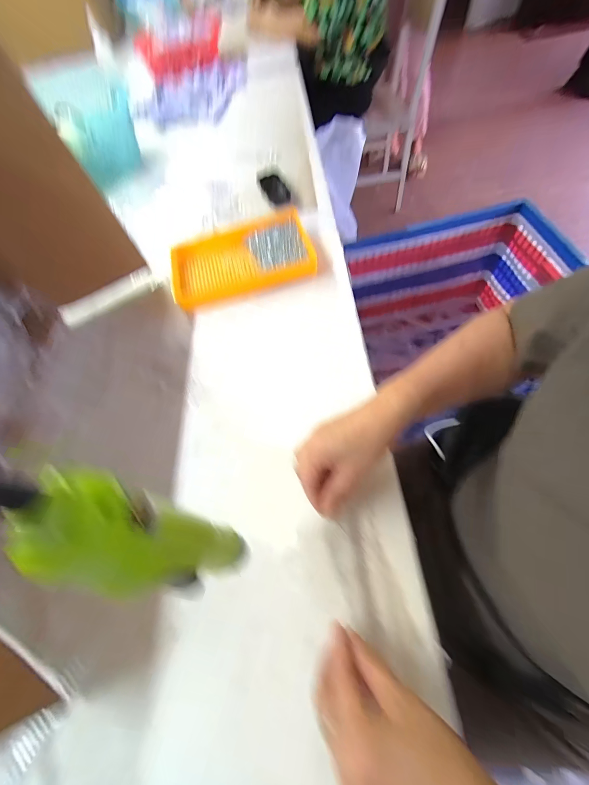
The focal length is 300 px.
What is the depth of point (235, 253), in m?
0.533
